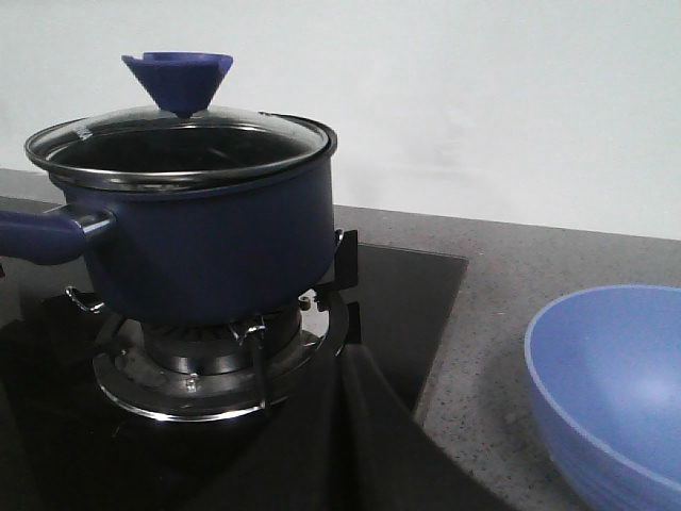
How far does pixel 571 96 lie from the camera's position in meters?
0.511

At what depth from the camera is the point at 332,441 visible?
0.083 meters

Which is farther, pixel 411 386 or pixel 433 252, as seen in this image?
pixel 433 252

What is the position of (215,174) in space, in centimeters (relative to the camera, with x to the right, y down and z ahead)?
(-6.3, -3.4, 25.3)

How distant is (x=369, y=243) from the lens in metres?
0.528

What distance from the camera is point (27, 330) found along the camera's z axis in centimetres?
41.2

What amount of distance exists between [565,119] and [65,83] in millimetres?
576

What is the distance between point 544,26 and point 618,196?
18.9cm

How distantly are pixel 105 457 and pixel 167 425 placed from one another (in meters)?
0.035

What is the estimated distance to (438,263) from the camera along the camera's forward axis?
1.554ft

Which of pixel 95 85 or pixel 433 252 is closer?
pixel 433 252

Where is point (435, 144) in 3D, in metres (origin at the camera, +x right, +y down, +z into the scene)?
(0.099, -0.108, 0.564)

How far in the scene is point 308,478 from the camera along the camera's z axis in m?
0.067

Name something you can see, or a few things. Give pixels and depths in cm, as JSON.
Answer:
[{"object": "blue bowl", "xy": [612, 389], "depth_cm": 30.4}, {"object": "table", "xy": [494, 309], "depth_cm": 41.5}, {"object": "blue cone knob", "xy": [177, 81], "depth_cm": 28.9}, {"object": "pot", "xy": [201, 240], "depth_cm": 26.5}, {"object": "blue side handle", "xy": [36, 235], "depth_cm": 23.8}]

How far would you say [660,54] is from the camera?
479mm

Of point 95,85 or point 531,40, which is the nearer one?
point 531,40

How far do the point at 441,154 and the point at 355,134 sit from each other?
0.096 m

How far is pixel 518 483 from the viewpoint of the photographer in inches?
10.60
